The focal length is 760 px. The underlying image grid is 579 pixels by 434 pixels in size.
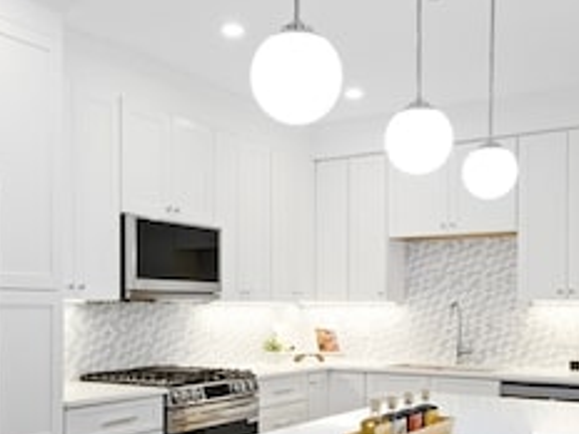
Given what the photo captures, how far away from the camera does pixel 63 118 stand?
386cm

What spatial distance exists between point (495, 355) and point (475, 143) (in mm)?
1478

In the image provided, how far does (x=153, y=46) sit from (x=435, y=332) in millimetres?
2829

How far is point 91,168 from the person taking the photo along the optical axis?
4.01 metres

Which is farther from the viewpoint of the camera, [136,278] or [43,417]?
[136,278]

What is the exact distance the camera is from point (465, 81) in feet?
15.4

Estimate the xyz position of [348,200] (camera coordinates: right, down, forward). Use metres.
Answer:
(0.43, -0.10, 5.66)

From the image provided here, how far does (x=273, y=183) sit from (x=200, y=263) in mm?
1015

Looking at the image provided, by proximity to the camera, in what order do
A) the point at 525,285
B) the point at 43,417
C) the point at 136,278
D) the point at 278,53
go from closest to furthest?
the point at 278,53 → the point at 43,417 → the point at 136,278 → the point at 525,285

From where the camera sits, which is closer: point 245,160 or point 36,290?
point 36,290

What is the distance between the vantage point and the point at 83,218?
391 cm

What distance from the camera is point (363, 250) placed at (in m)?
5.55

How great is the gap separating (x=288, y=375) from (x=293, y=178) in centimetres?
154

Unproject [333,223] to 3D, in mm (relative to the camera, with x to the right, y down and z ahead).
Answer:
(328, 68, 5704)

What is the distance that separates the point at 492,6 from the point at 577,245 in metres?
1.85

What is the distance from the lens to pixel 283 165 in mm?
5524

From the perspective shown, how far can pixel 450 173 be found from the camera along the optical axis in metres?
5.23

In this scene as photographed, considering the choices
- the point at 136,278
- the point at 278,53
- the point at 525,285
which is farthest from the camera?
the point at 525,285

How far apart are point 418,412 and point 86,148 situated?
7.88ft

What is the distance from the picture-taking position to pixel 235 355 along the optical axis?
5296mm

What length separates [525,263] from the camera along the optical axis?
16.0ft

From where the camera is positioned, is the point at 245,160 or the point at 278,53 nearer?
the point at 278,53

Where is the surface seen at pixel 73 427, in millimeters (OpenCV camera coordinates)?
(-943, 928, 3270)
